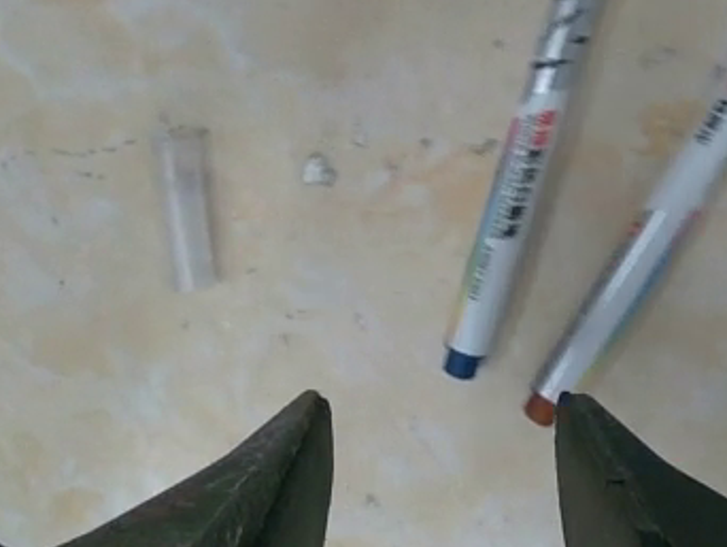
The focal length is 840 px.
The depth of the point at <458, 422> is 0.21 meters.
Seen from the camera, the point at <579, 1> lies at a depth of 0.17 meters.
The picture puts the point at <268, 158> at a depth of 0.22 meters.
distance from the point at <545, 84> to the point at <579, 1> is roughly 0.02 meters
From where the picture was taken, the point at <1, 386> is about 0.27 meters away.
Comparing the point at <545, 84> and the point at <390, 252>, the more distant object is the point at <390, 252>.
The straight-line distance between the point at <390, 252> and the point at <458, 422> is 0.05 meters.
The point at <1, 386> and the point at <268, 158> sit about 0.12 meters from each other.
